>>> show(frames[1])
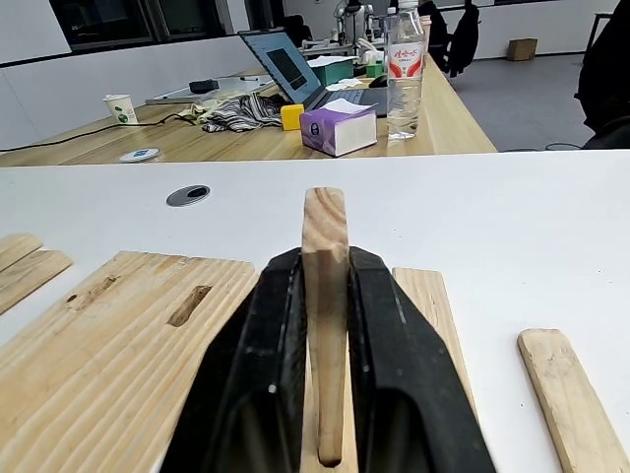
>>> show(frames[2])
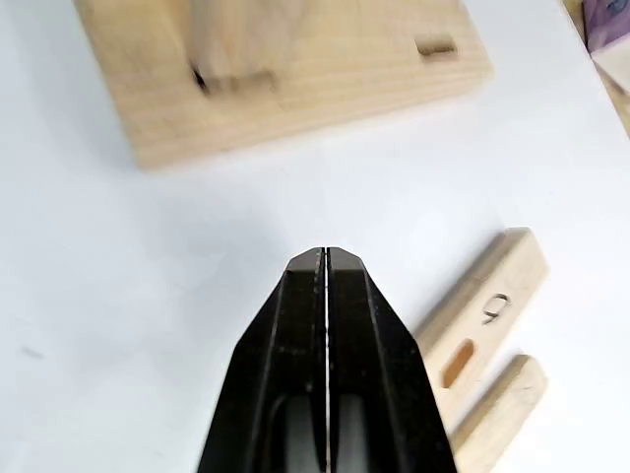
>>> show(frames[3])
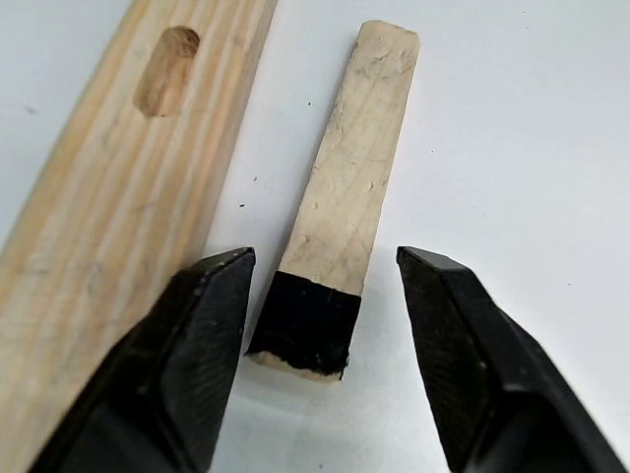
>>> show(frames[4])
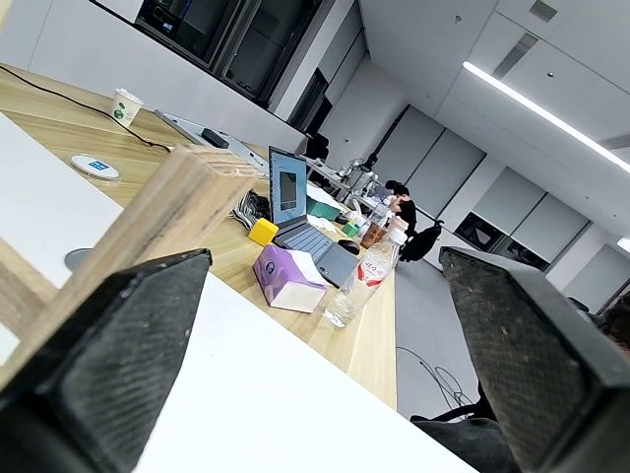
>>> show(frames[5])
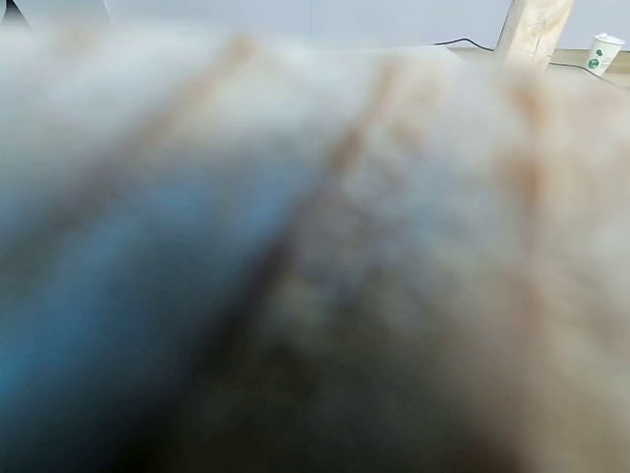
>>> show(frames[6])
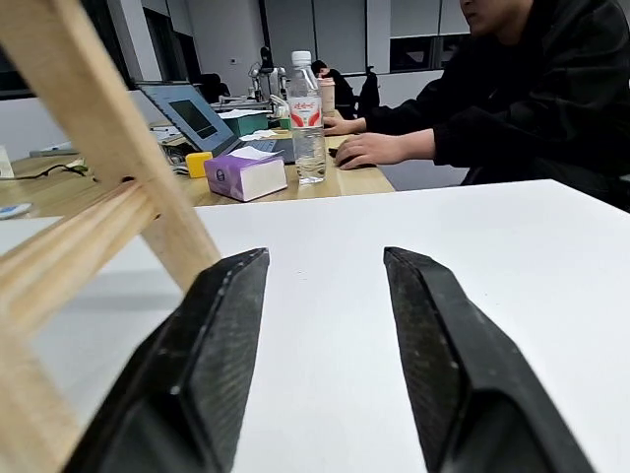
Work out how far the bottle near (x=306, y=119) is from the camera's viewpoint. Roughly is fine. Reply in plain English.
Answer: Close to 21 inches.
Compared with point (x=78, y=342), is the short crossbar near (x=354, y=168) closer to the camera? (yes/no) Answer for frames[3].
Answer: no
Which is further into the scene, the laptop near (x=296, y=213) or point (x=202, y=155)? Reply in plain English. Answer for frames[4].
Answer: The laptop near (x=296, y=213) is further away.
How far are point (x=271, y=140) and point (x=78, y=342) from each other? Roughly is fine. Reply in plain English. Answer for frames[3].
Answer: 4 inches or so.
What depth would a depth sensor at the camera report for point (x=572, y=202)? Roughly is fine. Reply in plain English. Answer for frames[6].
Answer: Around 17 inches.
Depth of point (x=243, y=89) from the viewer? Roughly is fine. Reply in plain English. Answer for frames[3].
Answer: I'd say 5 inches.
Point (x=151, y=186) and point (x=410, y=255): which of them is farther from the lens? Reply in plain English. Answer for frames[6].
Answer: My answer is point (x=151, y=186).
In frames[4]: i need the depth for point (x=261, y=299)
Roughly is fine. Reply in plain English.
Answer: That's 21 inches.
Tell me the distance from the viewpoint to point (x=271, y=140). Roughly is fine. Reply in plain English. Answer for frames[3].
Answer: Roughly 5 inches.
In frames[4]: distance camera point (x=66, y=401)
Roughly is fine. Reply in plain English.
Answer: The camera is 2 inches from point (x=66, y=401).
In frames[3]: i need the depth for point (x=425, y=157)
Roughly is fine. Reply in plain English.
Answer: Point (x=425, y=157) sits about 5 inches away.
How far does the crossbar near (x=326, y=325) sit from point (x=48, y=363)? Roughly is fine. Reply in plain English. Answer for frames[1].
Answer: They're about 8 inches apart.
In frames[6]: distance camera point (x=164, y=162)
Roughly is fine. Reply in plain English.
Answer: 8 inches or so.
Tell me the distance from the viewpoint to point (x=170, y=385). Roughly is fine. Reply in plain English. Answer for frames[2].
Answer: Approximately 5 inches.
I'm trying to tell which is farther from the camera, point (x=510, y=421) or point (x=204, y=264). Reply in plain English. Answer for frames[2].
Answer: Point (x=510, y=421) is further away.
